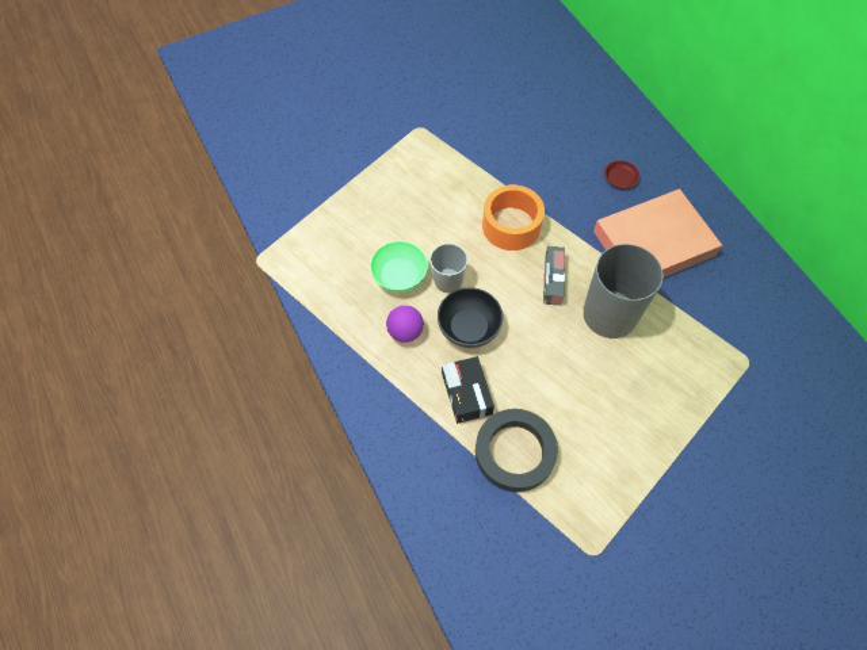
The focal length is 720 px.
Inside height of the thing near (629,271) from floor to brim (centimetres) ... 12.4
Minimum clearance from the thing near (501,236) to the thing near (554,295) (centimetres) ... 2.9
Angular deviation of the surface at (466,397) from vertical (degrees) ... 90
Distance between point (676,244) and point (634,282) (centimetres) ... 11.4
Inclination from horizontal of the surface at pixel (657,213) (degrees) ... 0
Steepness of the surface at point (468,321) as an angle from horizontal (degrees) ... 0
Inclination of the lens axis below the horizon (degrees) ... 62
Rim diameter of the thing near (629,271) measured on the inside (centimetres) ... 9.0
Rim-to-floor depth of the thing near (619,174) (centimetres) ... 0.8
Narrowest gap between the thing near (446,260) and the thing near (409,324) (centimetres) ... 5.9
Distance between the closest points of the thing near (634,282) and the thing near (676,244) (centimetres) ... 1.6
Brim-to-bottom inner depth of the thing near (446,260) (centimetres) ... 6.2
